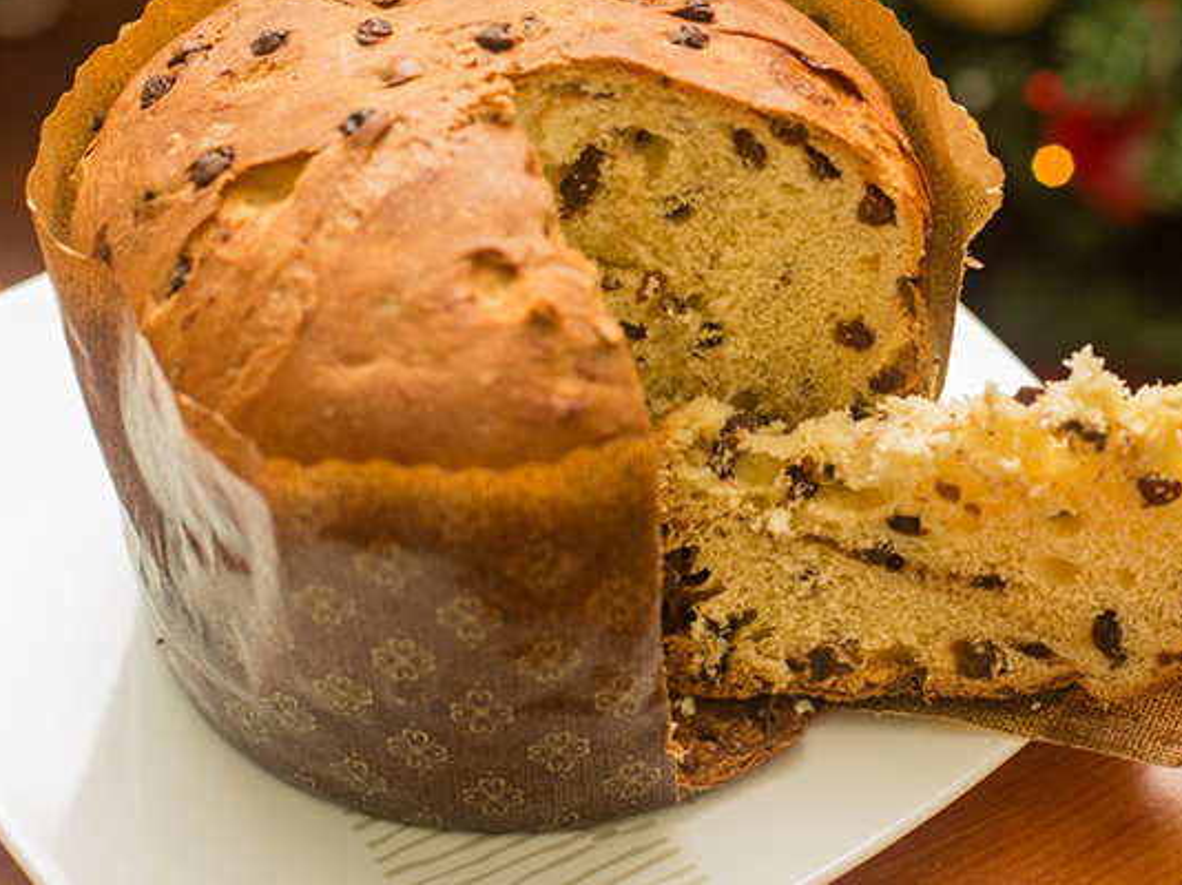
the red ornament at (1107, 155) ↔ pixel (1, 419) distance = 36 cm.
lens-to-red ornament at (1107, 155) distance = 88 cm.
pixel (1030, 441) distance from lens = 62 cm.
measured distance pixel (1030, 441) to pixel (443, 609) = 14 cm.
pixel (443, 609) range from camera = 56 cm.
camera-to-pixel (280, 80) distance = 60 cm.
